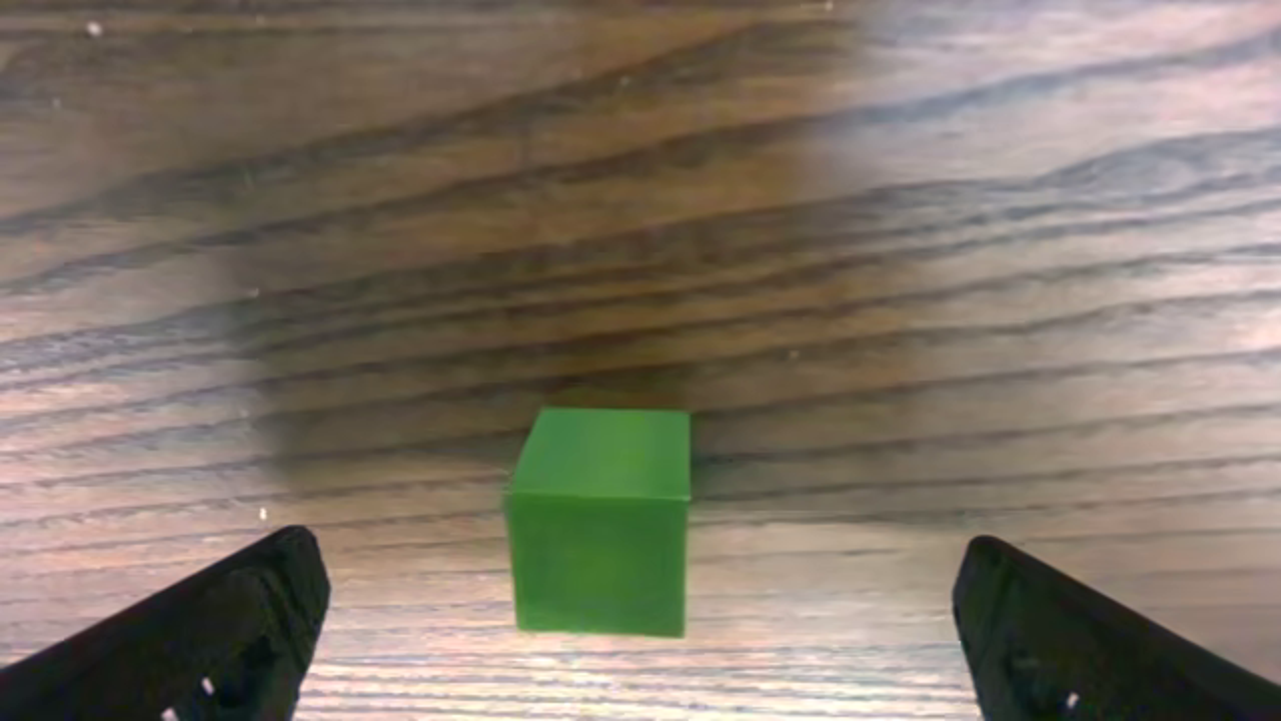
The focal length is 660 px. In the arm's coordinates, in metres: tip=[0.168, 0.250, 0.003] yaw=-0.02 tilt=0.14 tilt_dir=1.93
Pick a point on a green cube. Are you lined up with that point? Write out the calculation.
Green cube: pixel (597, 491)
Spot straight below the gripper: (639, 568)
Error right in the picture ≈ -0.005 m
Error up in the picture ≈ 0.016 m
Picture right, in the arm's axes = (cos(yaw), sin(yaw)) = (cos(-0.02), sin(-0.02)) = (1.000, -0.020)
Picture up, in the arm's axes = (-sin(yaw), cos(yaw)) = (0.020, 1.000)
Move = error right * picture right + error up * picture up = -0.005 * (1.000, -0.020) + 0.016 * (0.020, 1.000) = (-0.005, 0.016) m
New position = tip + move = (0.168, 0.250) + (-0.005, 0.016) = (0.163, 0.266) m
Distance to move = sqrt((-0.005)^2 + 0.016^2) = 0.017 m
Lined up (within 0.02 m)? 0.017 < 0.02, so yes
